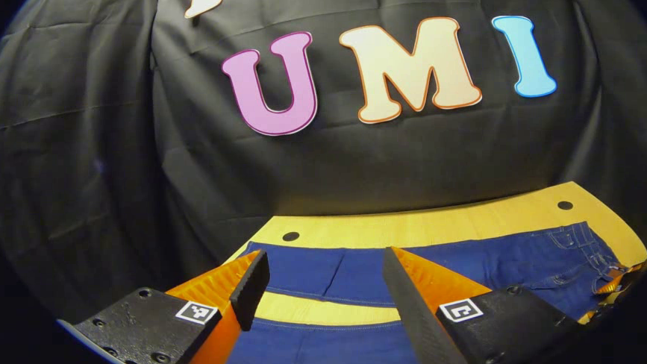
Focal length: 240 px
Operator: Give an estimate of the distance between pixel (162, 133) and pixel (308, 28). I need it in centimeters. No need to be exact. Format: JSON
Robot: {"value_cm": 71}
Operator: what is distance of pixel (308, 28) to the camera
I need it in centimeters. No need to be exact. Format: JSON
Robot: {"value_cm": 48}
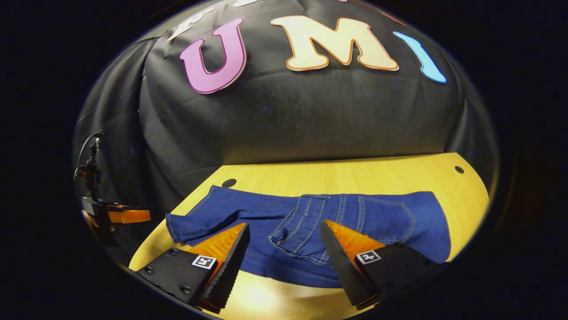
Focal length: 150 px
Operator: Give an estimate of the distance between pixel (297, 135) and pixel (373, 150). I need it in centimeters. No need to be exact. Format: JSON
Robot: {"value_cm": 27}
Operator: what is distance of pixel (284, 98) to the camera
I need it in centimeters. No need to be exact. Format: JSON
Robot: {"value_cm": 39}
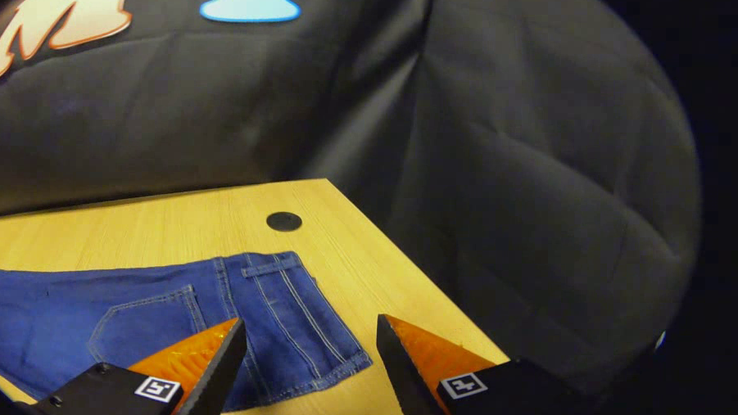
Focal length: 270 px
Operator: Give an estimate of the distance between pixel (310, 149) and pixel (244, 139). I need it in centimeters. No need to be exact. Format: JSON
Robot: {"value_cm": 14}
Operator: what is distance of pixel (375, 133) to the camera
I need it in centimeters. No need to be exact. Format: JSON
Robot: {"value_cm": 57}
